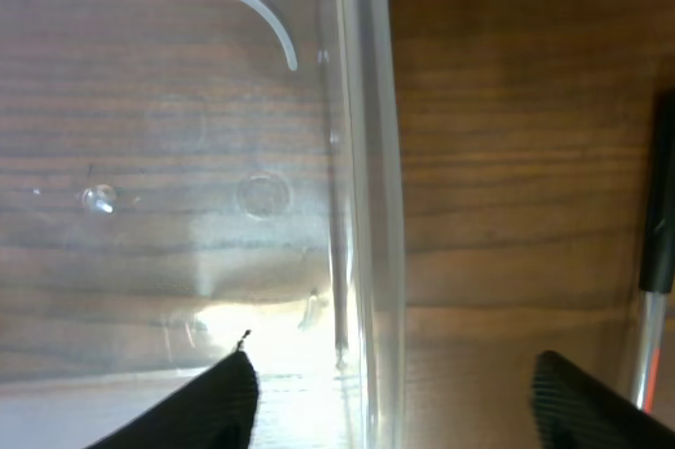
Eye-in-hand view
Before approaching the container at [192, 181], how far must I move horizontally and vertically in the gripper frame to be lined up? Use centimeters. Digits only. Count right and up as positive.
-7.7, 2.2
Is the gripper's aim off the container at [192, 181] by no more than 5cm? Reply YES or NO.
NO
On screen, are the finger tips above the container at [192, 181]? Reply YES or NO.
NO
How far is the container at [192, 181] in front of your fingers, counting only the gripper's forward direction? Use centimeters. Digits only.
8.2
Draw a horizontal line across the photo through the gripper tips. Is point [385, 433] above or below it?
below
